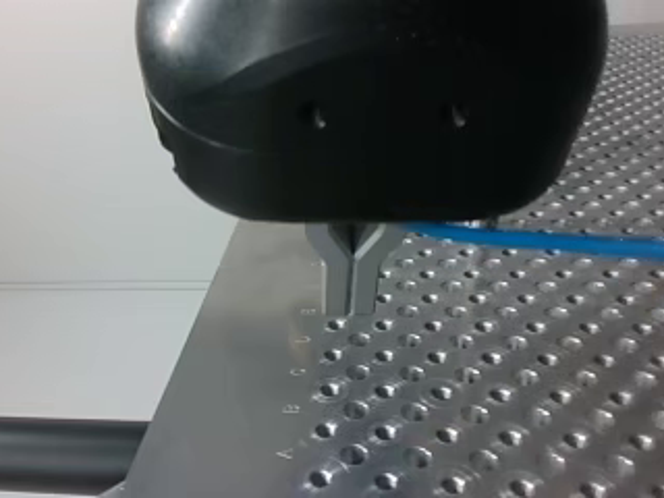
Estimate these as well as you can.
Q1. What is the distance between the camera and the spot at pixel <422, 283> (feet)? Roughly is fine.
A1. approximately 1 ft

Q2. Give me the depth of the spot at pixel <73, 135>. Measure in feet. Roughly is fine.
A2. approximately 4 ft

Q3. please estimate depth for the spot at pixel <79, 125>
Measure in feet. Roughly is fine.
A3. approximately 4 ft

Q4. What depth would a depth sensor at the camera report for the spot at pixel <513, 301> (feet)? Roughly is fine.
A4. approximately 1 ft

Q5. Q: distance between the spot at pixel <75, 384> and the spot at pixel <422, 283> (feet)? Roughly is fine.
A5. approximately 4 ft

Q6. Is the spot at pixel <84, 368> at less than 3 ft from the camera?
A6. nope

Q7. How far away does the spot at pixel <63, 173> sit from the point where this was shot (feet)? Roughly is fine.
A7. approximately 5 ft

